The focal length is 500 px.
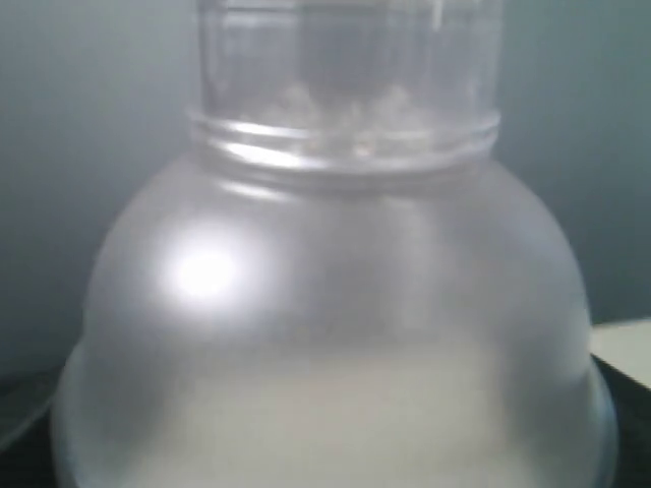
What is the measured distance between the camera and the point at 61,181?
80.2 centimetres

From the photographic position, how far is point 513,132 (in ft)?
3.03

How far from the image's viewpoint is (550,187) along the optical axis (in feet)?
3.27

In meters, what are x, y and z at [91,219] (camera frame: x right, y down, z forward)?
(-0.385, -0.004, 0.835)

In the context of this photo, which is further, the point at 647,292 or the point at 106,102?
the point at 647,292

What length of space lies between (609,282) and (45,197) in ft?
3.78

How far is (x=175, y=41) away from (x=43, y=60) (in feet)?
0.63

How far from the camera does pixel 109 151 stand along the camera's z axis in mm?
799

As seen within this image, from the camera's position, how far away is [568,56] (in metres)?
0.89

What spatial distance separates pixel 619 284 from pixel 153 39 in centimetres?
109.0

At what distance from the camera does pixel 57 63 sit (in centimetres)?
74.3

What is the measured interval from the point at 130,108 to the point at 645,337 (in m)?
0.86

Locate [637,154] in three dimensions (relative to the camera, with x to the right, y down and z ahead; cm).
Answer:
(62.8, -13.5, 101.4)

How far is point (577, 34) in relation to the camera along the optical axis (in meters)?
0.87

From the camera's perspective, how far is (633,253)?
3.683 feet

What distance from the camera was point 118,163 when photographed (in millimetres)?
808

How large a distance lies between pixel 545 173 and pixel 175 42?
2.334 ft

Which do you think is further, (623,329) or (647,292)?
(647,292)

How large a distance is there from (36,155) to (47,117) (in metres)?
0.06

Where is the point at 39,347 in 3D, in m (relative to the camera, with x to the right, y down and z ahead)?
(-0.503, 0.223, 0.895)
